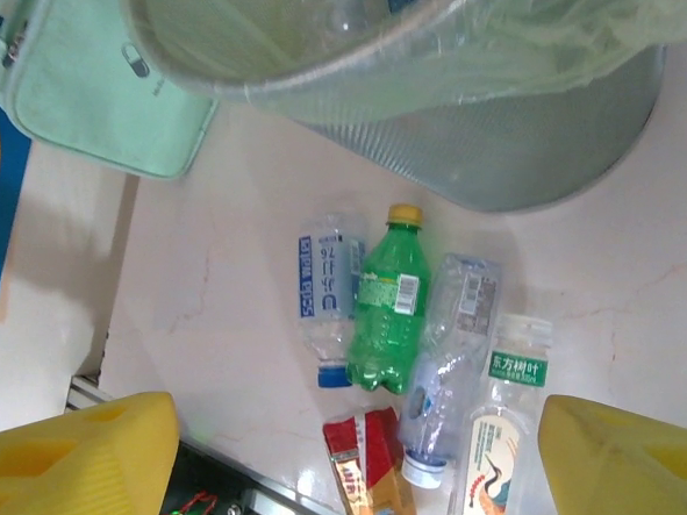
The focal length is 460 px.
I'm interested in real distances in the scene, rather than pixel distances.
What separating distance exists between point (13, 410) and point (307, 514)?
0.500 m

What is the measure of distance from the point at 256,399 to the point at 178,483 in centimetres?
12.9

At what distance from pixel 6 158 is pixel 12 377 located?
313 millimetres

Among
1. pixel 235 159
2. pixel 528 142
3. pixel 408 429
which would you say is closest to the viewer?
pixel 528 142

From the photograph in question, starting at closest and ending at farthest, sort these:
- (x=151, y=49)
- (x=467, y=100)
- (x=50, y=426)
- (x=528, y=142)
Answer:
(x=50, y=426), (x=467, y=100), (x=151, y=49), (x=528, y=142)

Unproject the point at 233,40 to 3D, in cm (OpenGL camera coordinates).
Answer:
(-6.5, 12.8, -26.8)

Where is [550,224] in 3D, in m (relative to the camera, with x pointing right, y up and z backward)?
(0.167, 0.026, -0.364)

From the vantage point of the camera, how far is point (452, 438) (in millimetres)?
341

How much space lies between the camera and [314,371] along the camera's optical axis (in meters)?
0.473

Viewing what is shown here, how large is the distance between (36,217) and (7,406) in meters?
0.276

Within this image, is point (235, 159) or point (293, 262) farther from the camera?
point (235, 159)

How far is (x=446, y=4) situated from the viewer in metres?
0.122

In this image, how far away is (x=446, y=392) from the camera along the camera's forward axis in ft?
1.118

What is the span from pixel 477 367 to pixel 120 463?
0.998 ft

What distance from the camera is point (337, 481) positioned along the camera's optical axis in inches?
14.84

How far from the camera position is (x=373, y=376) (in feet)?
1.238

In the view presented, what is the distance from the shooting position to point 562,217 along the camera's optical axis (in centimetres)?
35.9

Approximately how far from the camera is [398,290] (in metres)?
0.370

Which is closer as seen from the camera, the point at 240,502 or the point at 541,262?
the point at 541,262

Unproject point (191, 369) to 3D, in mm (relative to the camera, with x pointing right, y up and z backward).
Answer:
(-192, -141, -581)

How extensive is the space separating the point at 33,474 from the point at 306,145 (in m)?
0.484

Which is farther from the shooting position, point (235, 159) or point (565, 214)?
point (235, 159)

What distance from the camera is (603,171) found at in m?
0.334
